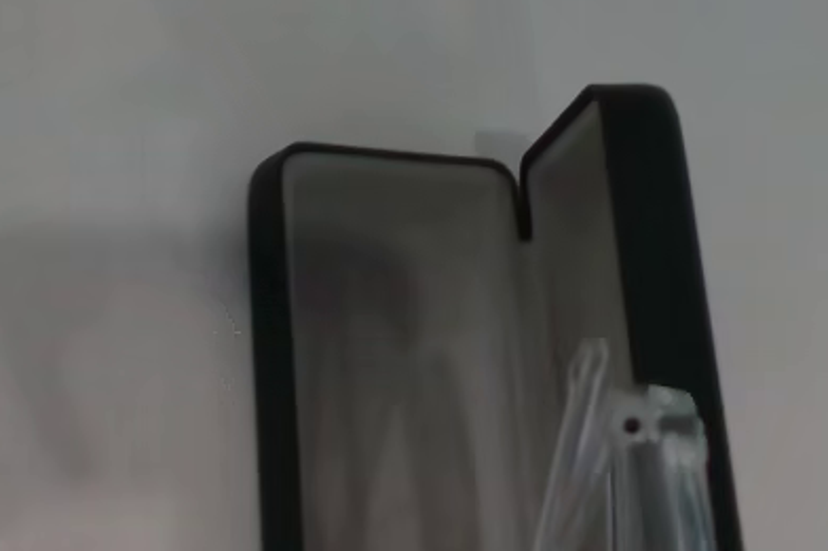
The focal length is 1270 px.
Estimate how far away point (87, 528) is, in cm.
24.9
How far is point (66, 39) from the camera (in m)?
0.276
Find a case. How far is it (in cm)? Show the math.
Location: (431, 290)
Endpoints: (255, 368), (713, 344)
Apparent size = sqrt((713 - 255)^2 + (368 - 344)^2) = 459 px
Real size: about 9.5 cm
Depth = focal length * real size / apparent size = 1270 * 9.5 / 459 = 26.3 cm
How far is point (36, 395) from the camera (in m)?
0.251
